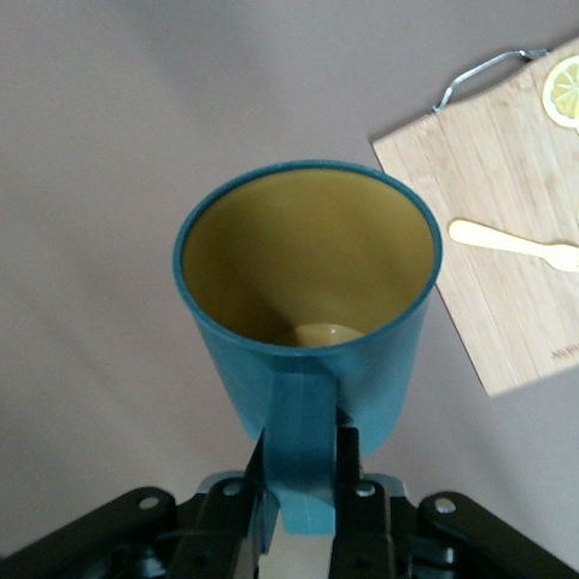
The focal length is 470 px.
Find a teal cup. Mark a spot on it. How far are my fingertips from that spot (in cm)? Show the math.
Where the fingertips would meet: at (309, 471), depth ≈ 16.4 cm
Teal cup: at (306, 262), depth ≈ 19.3 cm
Ahead = object depth - fingertip depth = 19.3 - 16.4 = 2.9 cm
Right of the fingertips ≈ -0.3 cm
Down from the fingertips ≈ -7.6 cm
Distance = √(ahead² + right² + down²) = √(2.9² + (-0.3)² + (-7.6)²) = 8.1 cm
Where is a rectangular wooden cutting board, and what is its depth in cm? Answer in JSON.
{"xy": [489, 162], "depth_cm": 44.8}
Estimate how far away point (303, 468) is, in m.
0.11
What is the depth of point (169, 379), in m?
0.59
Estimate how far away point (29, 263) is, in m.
0.53
